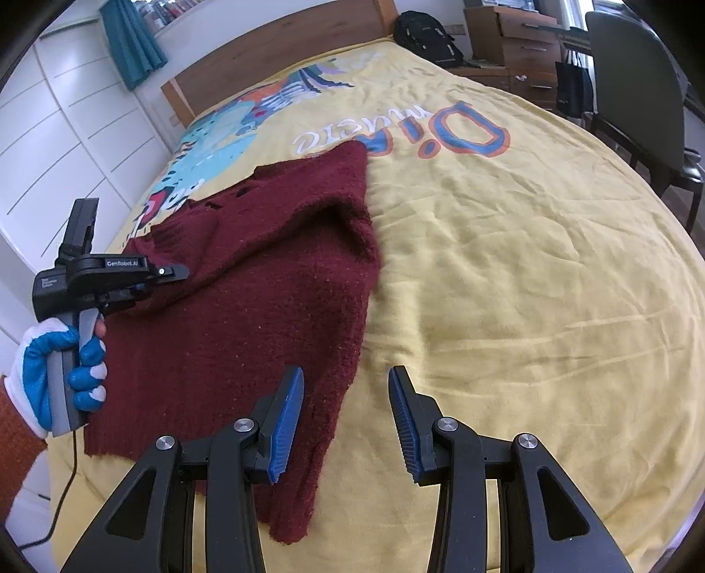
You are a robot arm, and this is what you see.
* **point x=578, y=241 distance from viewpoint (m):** 0.174
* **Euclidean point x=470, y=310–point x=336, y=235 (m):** 0.142
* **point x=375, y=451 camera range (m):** 0.153
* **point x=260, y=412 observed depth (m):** 0.084
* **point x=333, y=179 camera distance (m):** 0.275
